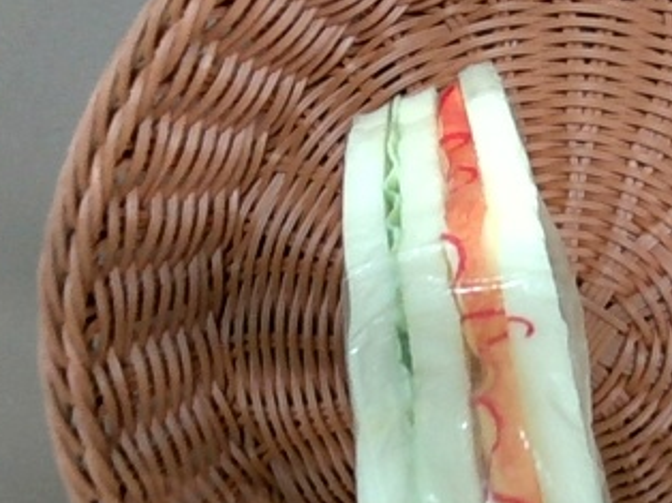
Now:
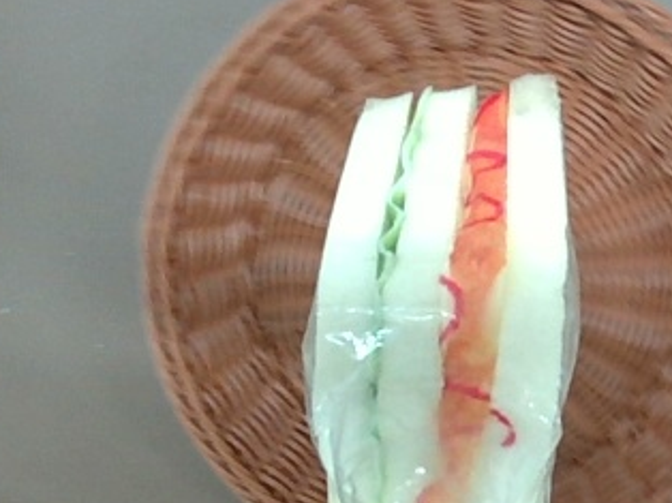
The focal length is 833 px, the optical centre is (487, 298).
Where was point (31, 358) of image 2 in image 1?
out of view
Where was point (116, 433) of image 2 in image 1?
out of view
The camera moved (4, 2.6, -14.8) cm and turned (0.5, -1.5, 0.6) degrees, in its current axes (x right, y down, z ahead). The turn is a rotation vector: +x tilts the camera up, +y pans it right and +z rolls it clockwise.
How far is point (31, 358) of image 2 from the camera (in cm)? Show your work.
In image 1: out of view, so can't triangulate
Depth by eye ~ 44.1 cm
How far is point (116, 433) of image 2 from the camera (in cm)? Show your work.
In image 1: out of view, so can't triangulate
Depth by eye ~ 44.6 cm
